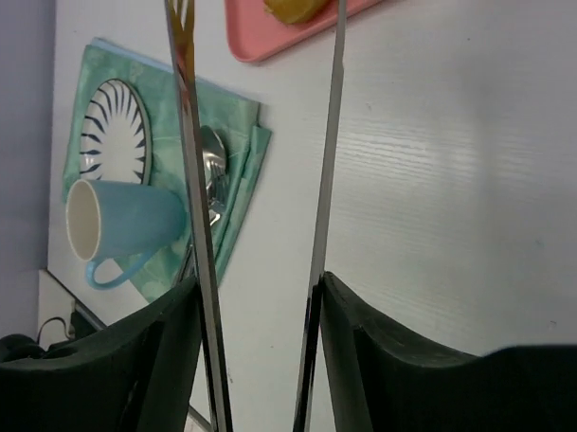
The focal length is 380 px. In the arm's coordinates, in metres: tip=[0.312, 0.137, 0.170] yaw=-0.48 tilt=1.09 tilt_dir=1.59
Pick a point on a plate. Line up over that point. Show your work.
Plate: at (117, 137)
Where the gripper would land: (413, 259)
Gap right in the picture ≈ -0.402 m
Gap up in the picture ≈ 0.158 m
Picture right, in the arm's axes = (cos(yaw), sin(yaw)) = (cos(-0.48), sin(-0.48)) = (0.887, -0.462)
Picture up, in the arm's axes = (-sin(yaw), cos(yaw)) = (0.462, 0.887)
Move = gap right × picture right + gap up × picture up = -0.402 × (0.887, -0.462) + 0.158 × (0.462, 0.887) = (-0.284, 0.326) m
Goal = tip + move = (0.312, 0.137) + (-0.284, 0.326) = (0.028, 0.463) m
Length of the move = √((-0.284)² + 0.326²) = 0.432 m
Lined up before the move (within 0.02 m)? 0.432 ≥ 0.02, so no
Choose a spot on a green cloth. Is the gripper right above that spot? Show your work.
Green cloth: at (228, 113)
Where the gripper would land: (413, 259)
Gap right in the picture ≈ -0.161 m
Gap up in the picture ≈ 0.133 m
Picture right, in the arm's axes = (cos(yaw), sin(yaw)) = (cos(-0.48), sin(-0.48)) = (0.887, -0.462)
Picture up, in the arm's axes = (-sin(yaw), cos(yaw)) = (0.462, 0.887)
Move = gap right × picture right + gap up × picture up = -0.161 × (0.887, -0.462) + 0.133 × (0.462, 0.887) = (-0.081, 0.192) m
Goal = tip + move = (0.312, 0.137) + (-0.081, 0.192) = (0.231, 0.329) m
Length of the move = √((-0.081)² + 0.192²) = 0.208 m
Lined up (within 0.02 m)? 0.208 ≥ 0.02, so no
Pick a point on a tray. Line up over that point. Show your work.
Tray: at (258, 37)
Where the gripper would land: (413, 259)
Gap right in the picture ≈ -0.130 m
Gap up in the picture ≈ 0.197 m
Picture right, in the arm's axes = (cos(yaw), sin(yaw)) = (cos(-0.48), sin(-0.48)) = (0.887, -0.462)
Picture up, in the arm's axes = (-sin(yaw), cos(yaw)) = (0.462, 0.887)
Move = gap right × picture right + gap up × picture up = -0.130 × (0.887, -0.462) + 0.197 × (0.462, 0.887) = (-0.024, 0.235) m
Goal = tip + move = (0.312, 0.137) + (-0.024, 0.235) = (0.288, 0.372) m
Length of the move = √((-0.024)² + 0.235²) = 0.236 m
Lined up before the move (within 0.02 m)? 0.236 ≥ 0.02, so no
